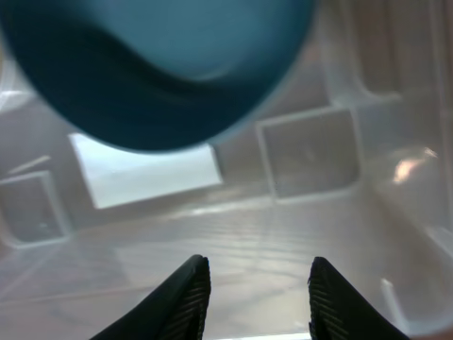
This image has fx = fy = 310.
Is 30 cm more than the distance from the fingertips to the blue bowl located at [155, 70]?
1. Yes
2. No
1. Yes

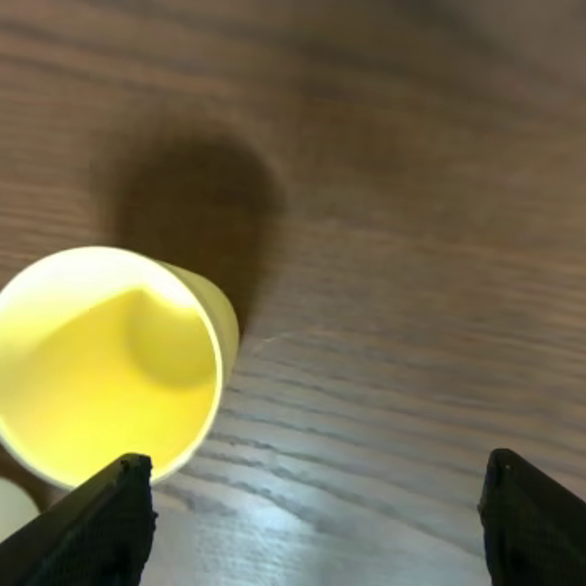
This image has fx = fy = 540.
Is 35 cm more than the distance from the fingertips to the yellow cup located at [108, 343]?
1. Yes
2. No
1. Yes

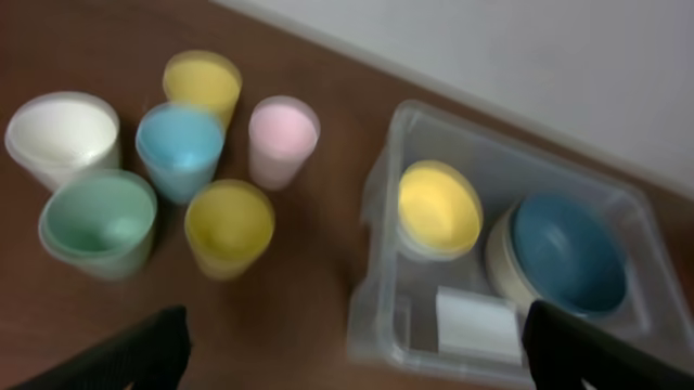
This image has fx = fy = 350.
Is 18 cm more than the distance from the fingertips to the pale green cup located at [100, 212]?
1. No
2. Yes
1. No

